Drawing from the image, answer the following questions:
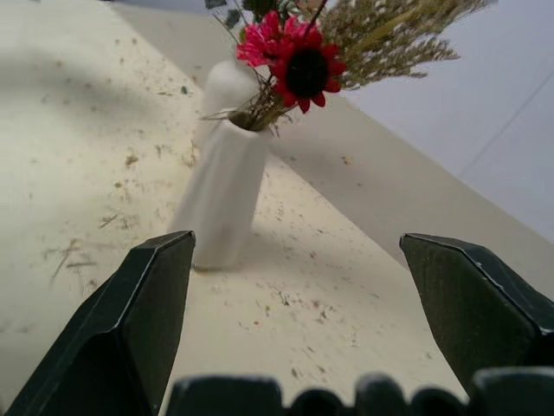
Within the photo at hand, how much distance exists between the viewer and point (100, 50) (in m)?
0.574

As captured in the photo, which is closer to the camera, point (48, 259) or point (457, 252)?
point (457, 252)

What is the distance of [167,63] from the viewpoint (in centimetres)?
63.4

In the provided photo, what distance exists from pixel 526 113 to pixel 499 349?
28.14 inches

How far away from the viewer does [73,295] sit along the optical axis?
0.260 metres

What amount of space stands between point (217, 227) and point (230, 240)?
21mm

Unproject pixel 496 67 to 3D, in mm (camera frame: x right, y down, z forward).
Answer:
(409, -257, 621)

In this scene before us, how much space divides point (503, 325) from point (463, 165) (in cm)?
75.0

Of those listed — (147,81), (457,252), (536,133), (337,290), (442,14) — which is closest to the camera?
(457,252)

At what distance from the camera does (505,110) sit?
0.632 metres

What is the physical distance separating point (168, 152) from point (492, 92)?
602mm

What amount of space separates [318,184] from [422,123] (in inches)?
15.12

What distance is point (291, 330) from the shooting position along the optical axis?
0.305 m

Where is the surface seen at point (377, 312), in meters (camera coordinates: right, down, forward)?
(0.110, 0.111, 0.360)

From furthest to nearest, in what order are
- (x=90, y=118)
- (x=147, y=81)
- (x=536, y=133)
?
(x=536, y=133) > (x=147, y=81) > (x=90, y=118)

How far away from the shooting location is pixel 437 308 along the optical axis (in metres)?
0.087

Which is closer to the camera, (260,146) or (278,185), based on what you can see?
(260,146)

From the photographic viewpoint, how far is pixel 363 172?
0.587m

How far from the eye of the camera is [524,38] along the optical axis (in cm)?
58.2

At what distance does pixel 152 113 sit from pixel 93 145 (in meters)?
0.121

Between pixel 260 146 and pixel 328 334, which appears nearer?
pixel 260 146

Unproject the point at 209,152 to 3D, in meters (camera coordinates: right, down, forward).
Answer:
(-0.048, -0.042, 0.260)

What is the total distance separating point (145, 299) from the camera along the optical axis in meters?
0.067
